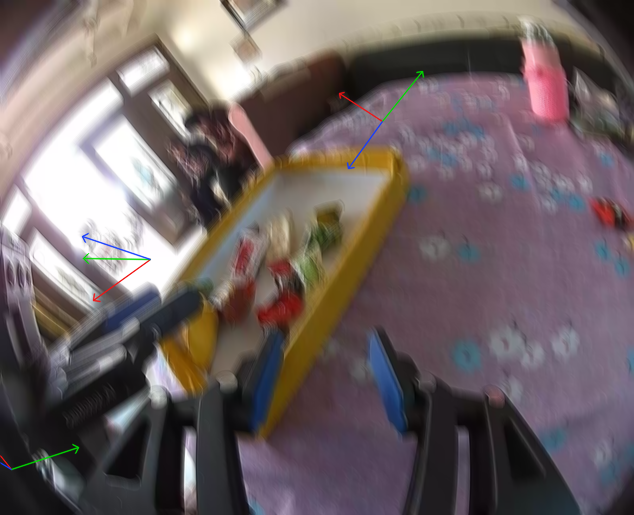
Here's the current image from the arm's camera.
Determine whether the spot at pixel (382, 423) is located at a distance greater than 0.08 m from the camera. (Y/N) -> Y
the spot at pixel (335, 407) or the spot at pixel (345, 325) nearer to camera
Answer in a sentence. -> Comparing how far the spot at pixel (335, 407) and the spot at pixel (345, 325) are from the camera, the nearer is the spot at pixel (335, 407).
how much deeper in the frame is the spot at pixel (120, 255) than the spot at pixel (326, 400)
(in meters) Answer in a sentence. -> The depth of the spot at pixel (120, 255) exceeds that of the spot at pixel (326, 400) by 3.005 m.
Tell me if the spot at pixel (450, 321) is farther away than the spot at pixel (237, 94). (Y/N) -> N
